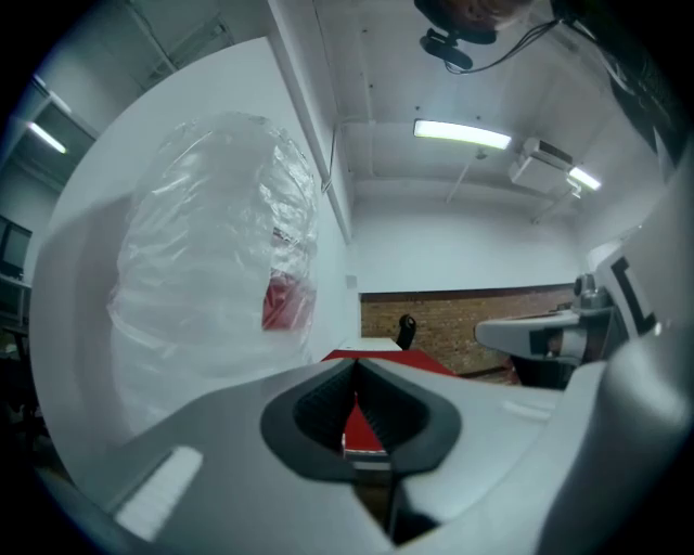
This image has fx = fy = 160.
Prompt: Quick check: how far is the spot at pixel x=367, y=326 from the bottle at x=217, y=293? Roughly is fine. Write numbers in words.
Response: two hundred twenty-four centimetres

Prompt: Quick check: how far is the spot at pixel x=218, y=215 from the spot at pixel x=388, y=170? Roughly is fine. Write numbers in words.
Response: two hundred forty-seven centimetres

Prompt: Quick check: how far is the spot at pixel x=487, y=281 from the spot at pixel x=344, y=140? Roughly is fine. Write numbers in words.
Response: two hundred sixty-seven centimetres

Prompt: Quick check: how far is the spot at pixel x=398, y=276 from the spot at pixel x=225, y=217? Roughly is fine. Write numbers in words.
Response: two hundred nineteen centimetres

